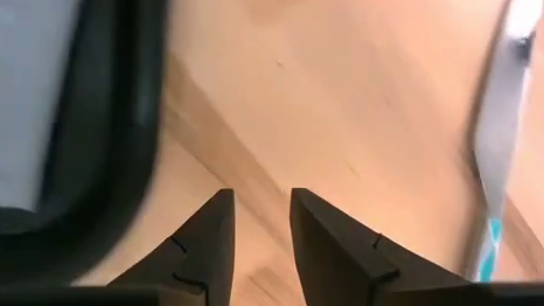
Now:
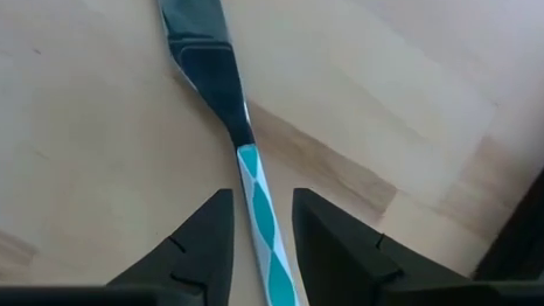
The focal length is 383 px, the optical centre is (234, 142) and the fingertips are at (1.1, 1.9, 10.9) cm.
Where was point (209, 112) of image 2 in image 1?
[473, 180]
